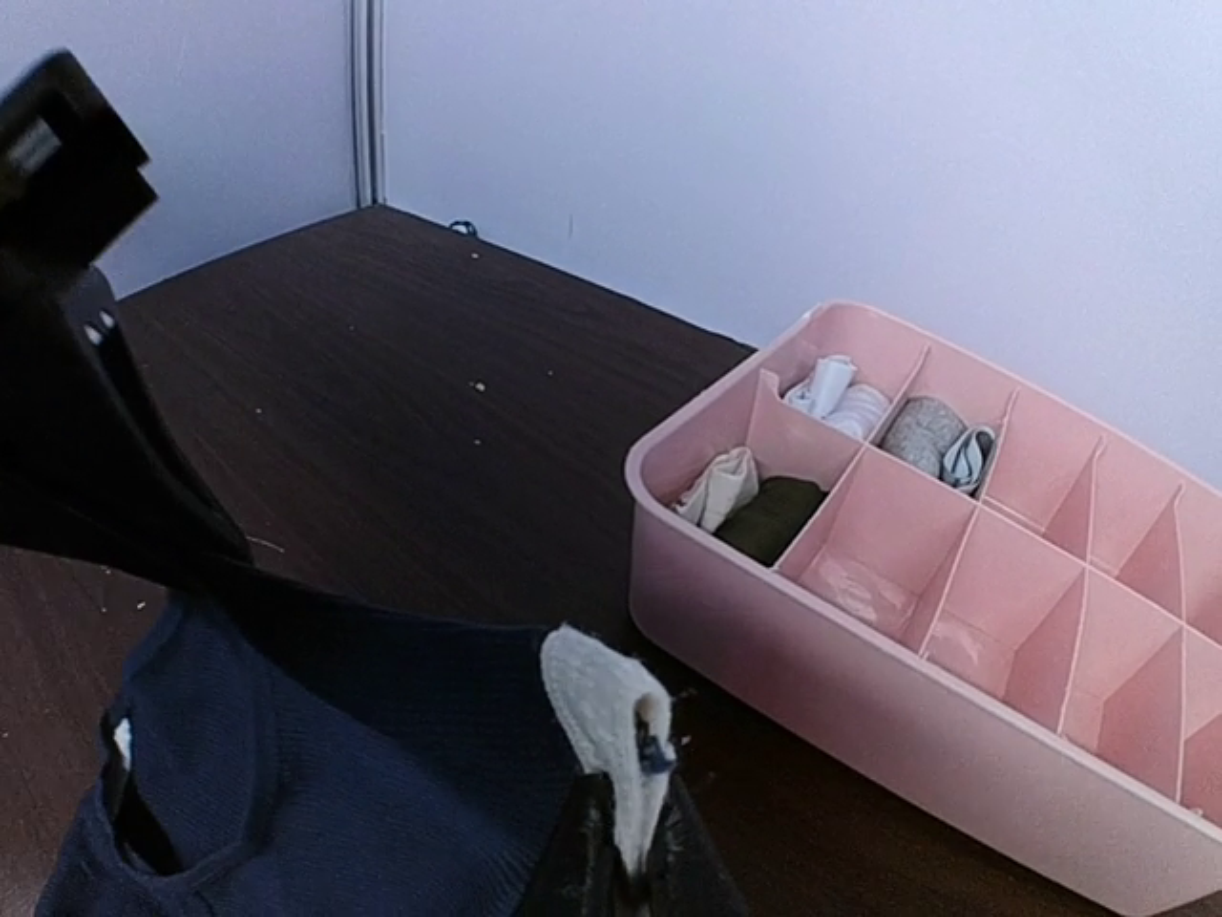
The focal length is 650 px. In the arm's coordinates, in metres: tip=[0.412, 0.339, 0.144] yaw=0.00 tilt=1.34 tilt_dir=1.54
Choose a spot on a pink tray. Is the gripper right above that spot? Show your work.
Pink tray: pixel (1020, 673)
Going straight down, the gripper lands at: (630, 801)
Error right in the picture ≈ 0.188 m
Error up in the picture ≈ 0.092 m
Picture right, in the arm's axes = (cos(yaw), sin(yaw)) = (cos(0.00), sin(0.00)) = (1.000, 0.000)
Picture up, in the arm's axes = (-sin(yaw), cos(yaw)) = (0.000, 1.000)
Move = error right * picture right + error up * picture up = 0.188 * (1.000, 0.000) + 0.092 * (0.000, 1.000) = (0.188, 0.092) m
New position = tip + move = (0.412, 0.339) + (0.188, 0.092) = (0.600, 0.431) m
Length of the move = sqrt(0.188^2 + 0.092^2) = 0.209 m
Lined up (within 0.02 m)? 0.209 >= 0.02, so no
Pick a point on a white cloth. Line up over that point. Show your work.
White cloth: pixel (728, 482)
Going straight down, the gripper lands at: (630, 801)
Error right in the picture ≈ 0.049 m
Error up in the picture ≈ 0.161 m
Picture right, in the arm's axes = (cos(yaw), sin(yaw)) = (cos(0.00), sin(0.00)) = (1.000, 0.000)
Picture up, in the arm's axes = (-sin(yaw), cos(yaw)) = (0.000, 1.000)
Move = error right * picture right + error up * picture up = 0.049 * (1.000, 0.000) + 0.161 * (0.000, 1.000) = (0.049, 0.161) m
New position = tip + move = (0.412, 0.339) + (0.049, 0.161) = (0.461, 0.500) m
Length of the move = sqrt(0.049^2 + 0.161^2) = 0.168 m
Lined up before the move (within 0.02 m)? 0.168 >= 0.02, so no
